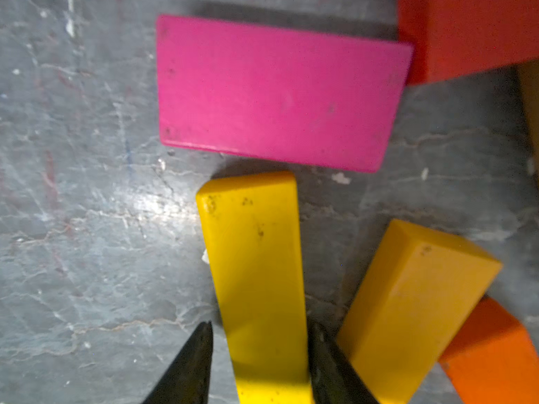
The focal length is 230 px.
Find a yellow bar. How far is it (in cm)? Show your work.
Position in the image: (256, 279)
Opposite edges: (216, 296), (303, 289)
Span in the image = sqrt((303 - 216)**2 + (296 - 289)**2) = 87 px
Real span ~ 2.9 cm
Depth = focal length * real span / span in the image = 230 * 2.9 / 87 = 7.7 cm
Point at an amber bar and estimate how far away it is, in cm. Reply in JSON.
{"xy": [408, 308], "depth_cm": 7.6}
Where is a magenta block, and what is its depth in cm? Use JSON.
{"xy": [278, 91], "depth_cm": 6.0}
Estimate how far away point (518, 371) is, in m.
0.084
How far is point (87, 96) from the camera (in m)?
0.076
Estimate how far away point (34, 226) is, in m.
0.093
